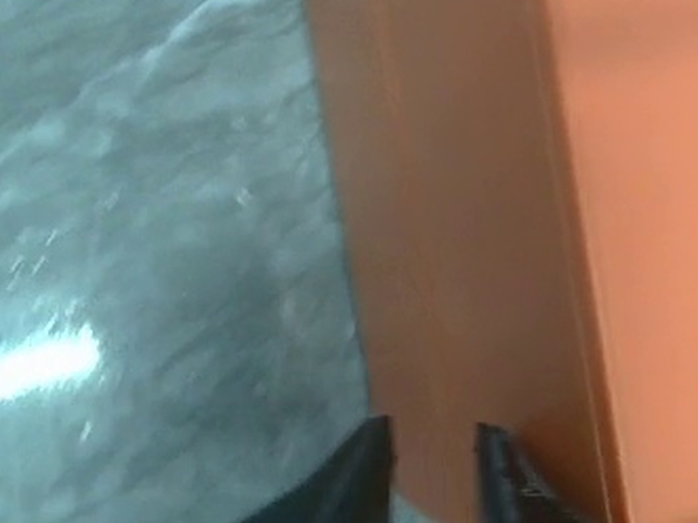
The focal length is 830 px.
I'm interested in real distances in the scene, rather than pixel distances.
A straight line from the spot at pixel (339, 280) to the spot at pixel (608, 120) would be 0.15 m long.
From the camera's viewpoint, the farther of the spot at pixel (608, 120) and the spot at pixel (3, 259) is the spot at pixel (3, 259).
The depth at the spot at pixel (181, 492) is 0.24 m.
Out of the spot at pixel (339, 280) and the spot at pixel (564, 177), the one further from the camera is the spot at pixel (339, 280).
